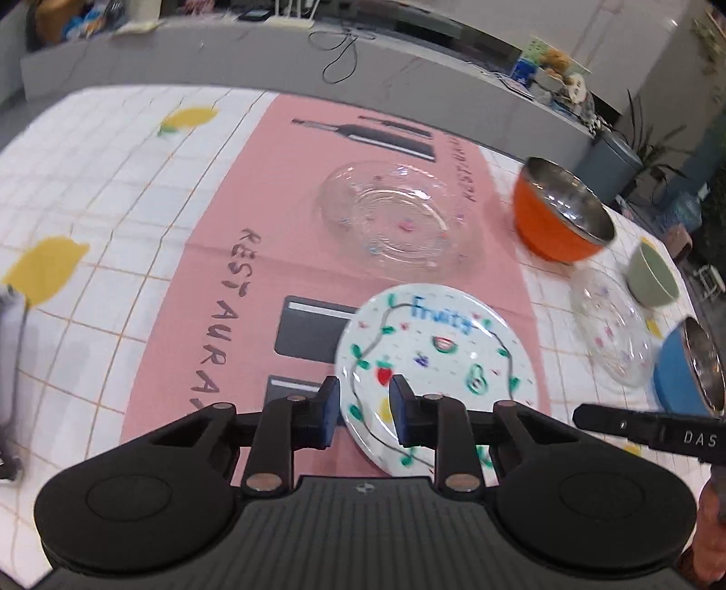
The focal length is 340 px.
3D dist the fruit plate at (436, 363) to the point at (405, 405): 12.2cm
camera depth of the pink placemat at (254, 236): 25.2cm
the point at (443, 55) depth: 121.8cm
